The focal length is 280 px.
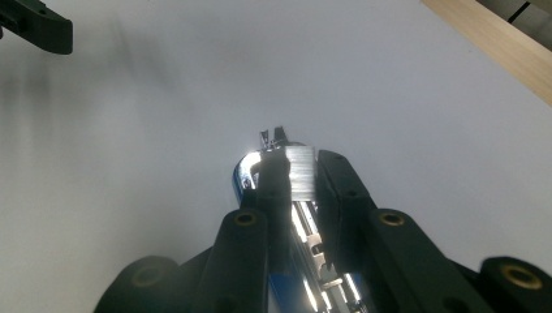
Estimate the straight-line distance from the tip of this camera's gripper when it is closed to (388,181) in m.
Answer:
0.108

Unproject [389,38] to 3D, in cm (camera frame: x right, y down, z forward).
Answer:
(11.5, -11.8, 28.4)

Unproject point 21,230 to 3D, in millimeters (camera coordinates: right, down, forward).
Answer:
(-160, 47, 177)

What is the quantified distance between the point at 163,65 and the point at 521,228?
11.88 inches

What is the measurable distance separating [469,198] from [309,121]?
123mm

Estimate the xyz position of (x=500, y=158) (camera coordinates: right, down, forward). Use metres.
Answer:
(0.164, 0.002, 0.204)

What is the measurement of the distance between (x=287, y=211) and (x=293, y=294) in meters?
0.086

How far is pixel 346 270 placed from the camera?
7.8 cm

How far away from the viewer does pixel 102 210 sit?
0.184 meters

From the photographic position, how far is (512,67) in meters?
0.289

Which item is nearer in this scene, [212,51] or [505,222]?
[505,222]

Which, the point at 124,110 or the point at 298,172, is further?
the point at 124,110

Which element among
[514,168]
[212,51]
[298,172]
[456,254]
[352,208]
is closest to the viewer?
[352,208]

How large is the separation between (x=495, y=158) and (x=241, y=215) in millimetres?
215

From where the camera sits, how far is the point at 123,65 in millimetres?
262

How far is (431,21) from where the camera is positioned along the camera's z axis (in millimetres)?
298

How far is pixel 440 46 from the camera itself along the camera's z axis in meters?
0.276

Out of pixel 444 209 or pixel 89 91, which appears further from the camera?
pixel 89 91

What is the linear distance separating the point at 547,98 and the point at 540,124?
0.071 metres

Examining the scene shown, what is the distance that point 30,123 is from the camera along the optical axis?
0.224 metres

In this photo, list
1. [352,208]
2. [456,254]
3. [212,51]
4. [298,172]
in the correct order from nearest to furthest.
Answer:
[352,208], [298,172], [456,254], [212,51]

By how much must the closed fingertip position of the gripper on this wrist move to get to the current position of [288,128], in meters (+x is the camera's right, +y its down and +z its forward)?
(0.001, -0.028, 0.109)

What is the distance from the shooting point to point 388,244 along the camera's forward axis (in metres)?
0.060

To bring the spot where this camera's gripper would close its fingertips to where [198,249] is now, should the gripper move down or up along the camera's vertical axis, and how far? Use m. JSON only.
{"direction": "down", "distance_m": 0.050}

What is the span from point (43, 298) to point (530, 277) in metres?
0.212

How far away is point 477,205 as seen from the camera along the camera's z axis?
0.185m

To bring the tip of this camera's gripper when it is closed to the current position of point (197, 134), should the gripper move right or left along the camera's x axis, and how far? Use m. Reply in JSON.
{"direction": "left", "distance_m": 0.069}
